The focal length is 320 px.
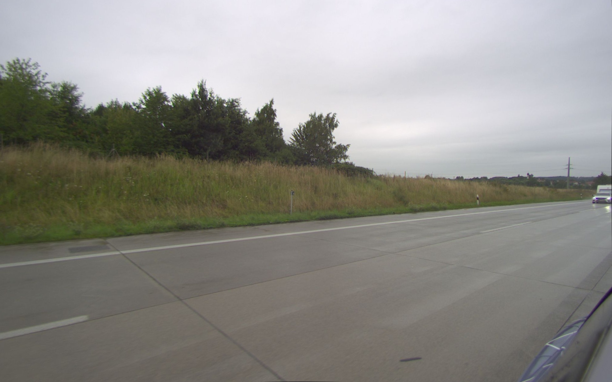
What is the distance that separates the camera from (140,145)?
31.7 meters

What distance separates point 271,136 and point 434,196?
24373 mm

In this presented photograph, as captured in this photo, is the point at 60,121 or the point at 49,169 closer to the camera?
the point at 49,169

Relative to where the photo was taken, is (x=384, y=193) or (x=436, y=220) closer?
(x=436, y=220)

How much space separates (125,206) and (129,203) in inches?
12.9

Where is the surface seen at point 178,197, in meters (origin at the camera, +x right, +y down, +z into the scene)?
(-6.24, 0.52, 16.04)

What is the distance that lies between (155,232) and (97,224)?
74.8 inches

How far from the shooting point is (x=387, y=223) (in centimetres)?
1324

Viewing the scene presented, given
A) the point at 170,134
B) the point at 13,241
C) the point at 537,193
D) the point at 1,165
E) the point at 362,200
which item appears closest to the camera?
the point at 13,241

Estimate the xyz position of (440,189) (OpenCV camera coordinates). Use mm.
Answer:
(14629, 211, 33254)

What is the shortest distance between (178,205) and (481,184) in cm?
4163

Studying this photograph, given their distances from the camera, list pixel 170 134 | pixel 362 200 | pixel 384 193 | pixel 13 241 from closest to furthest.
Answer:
1. pixel 13 241
2. pixel 362 200
3. pixel 384 193
4. pixel 170 134

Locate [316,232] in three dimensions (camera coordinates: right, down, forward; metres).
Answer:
(0.46, 1.44, 10.41)

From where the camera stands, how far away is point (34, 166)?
13.5 meters

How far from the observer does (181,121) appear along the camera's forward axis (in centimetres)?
3366

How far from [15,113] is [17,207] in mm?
23845

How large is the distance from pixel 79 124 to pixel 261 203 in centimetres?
2347

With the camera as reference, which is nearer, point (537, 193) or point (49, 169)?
point (49, 169)

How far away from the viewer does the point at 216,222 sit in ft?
40.4

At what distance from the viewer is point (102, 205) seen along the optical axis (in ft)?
43.6

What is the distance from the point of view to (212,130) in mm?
35362

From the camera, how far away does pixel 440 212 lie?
1935 cm

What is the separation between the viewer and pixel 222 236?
9.63 metres
